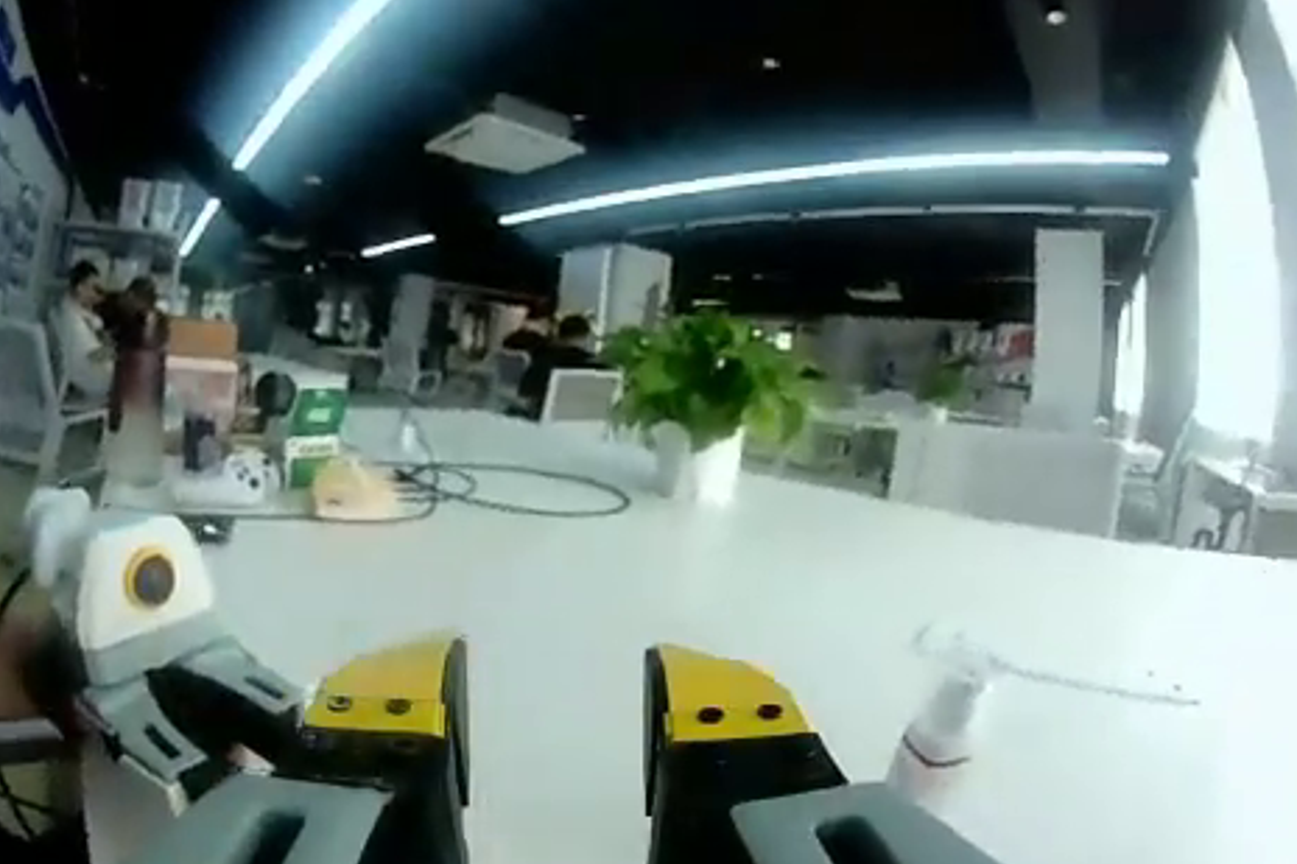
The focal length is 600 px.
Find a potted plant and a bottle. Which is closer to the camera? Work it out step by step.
Potted plant: pixel (708, 381), depth ~ 87.0 cm
Bottle: pixel (932, 753), depth ~ 16.4 cm
Comparison: 16.4 < 87.0
Closer: bottle
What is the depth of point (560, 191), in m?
4.82
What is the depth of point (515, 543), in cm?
66.8
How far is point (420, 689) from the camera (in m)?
0.08
